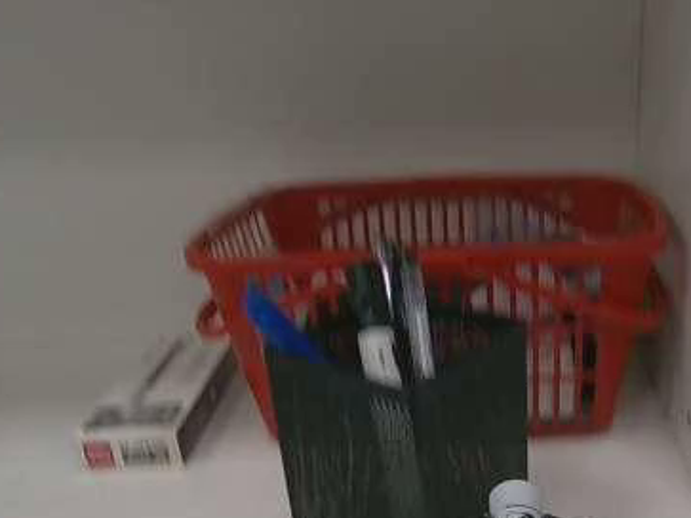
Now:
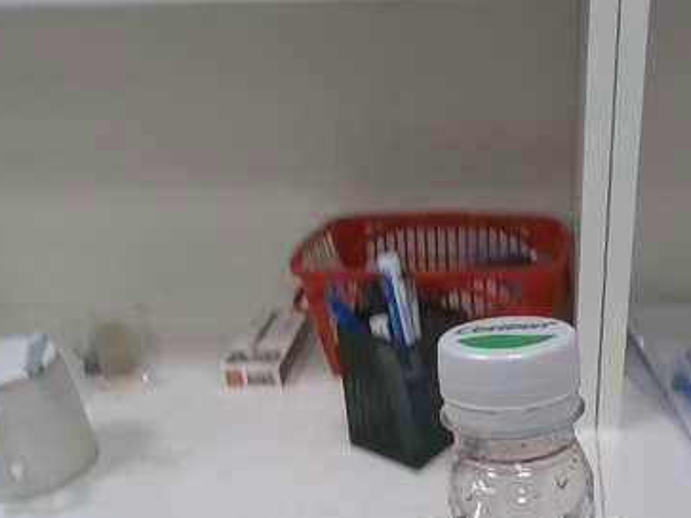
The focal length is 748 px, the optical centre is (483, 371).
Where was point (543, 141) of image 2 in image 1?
[592, 60]
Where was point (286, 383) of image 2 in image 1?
[191, 458]
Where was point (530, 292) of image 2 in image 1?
[613, 283]
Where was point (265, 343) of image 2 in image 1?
[157, 393]
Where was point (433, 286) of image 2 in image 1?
[444, 277]
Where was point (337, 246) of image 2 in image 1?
[274, 232]
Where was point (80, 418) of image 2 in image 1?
out of view
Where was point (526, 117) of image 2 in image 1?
[566, 20]
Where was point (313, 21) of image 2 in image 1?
out of view
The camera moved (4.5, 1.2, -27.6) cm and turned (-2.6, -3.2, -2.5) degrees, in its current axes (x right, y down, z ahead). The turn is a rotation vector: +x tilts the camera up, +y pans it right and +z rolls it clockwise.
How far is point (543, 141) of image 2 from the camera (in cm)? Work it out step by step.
Match in image 1: (592, 60)
Lens distortion: small
Without the rotation = (592, 60) rotated by (2.6, 3.2, 2.5) degrees = (652, 22)
Shift in y = 22 − 141 = -119 px
Pixels from centre = 22 − 371 = -349 px
Depth = (focal length × move down − pixels from centre × move ahead) ÷ shift = (748 × 1.2 − (-349) × (-27.6)) ÷ (-119) = (897.6 − 9632.4) ÷ (-119) = -8734.8 ÷ (-119) = 73.4 cm
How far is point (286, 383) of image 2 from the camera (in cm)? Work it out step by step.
Match in image 1: (191, 458)
Lens distortion: small
Without the rotation = (191, 458) rotated by (2.6, 3.2, 2.5) degrees = (236, 411)
Shift in x = 236 − 286 = -50 px
Pixels from centre = 236 − 483 = -247 px
Depth = (focal length × move right − pixels from centre × move ahead) ÷ shift = (748 × 4.5 − (-247) × (-27.6)) ÷ (-50) = (3366 − 6817.2) ÷ (-50) = -3451.2 ÷ (-50) = 69.0 cm
